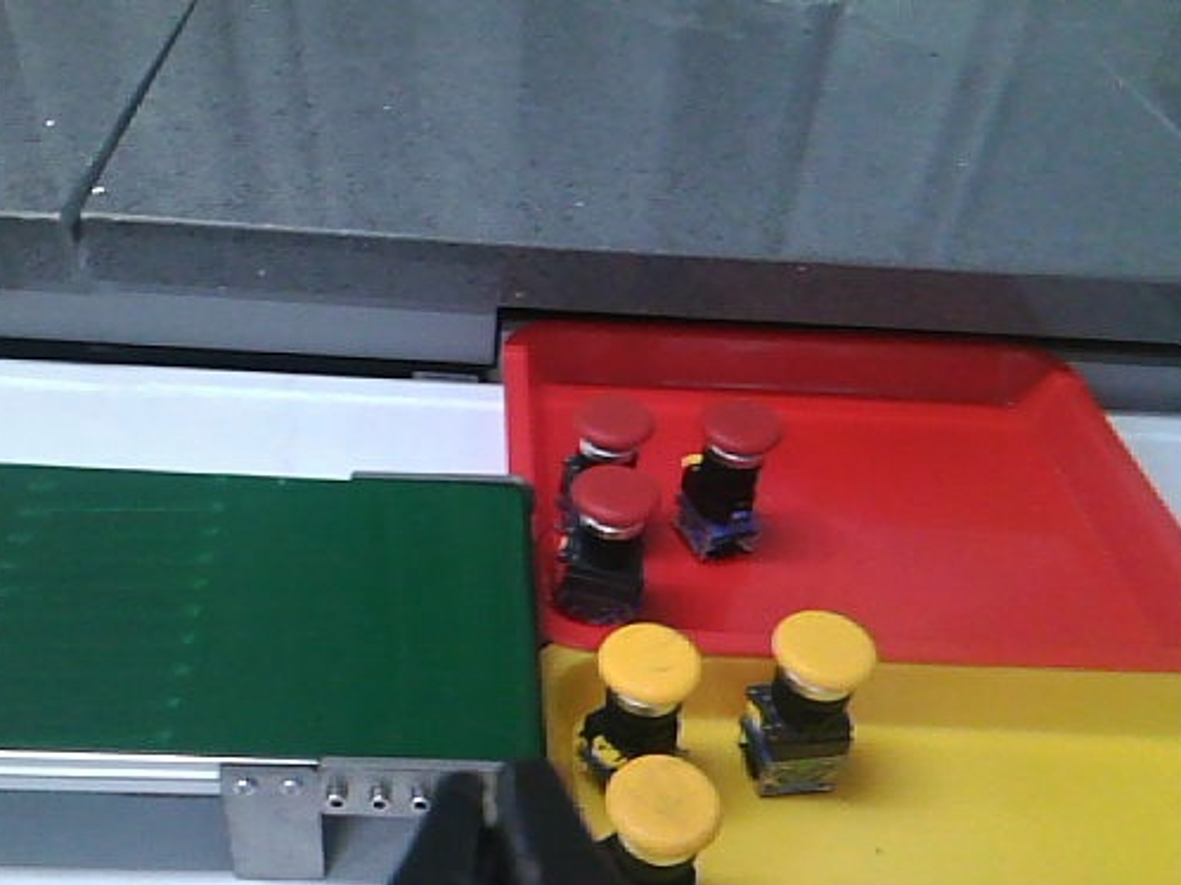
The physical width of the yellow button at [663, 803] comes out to 3.6 cm.
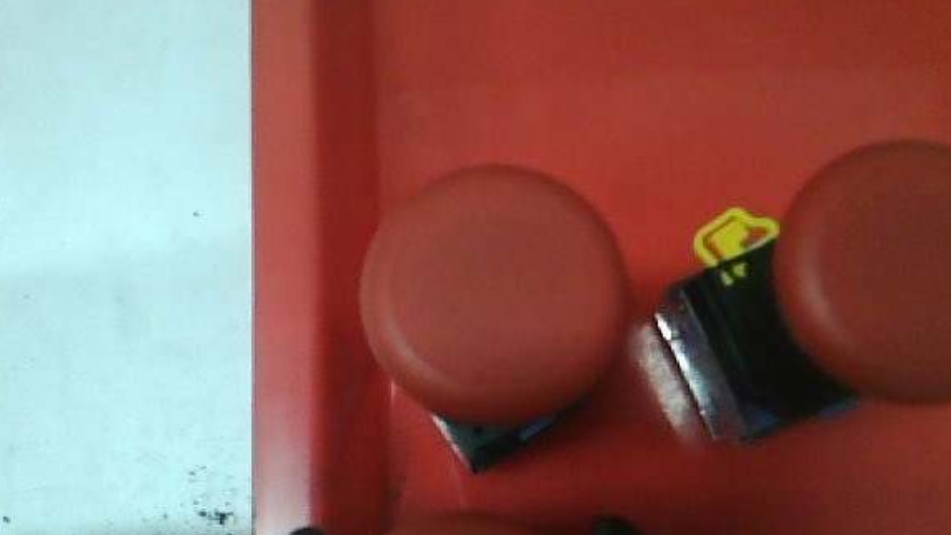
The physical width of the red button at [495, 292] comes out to 3.7 cm.
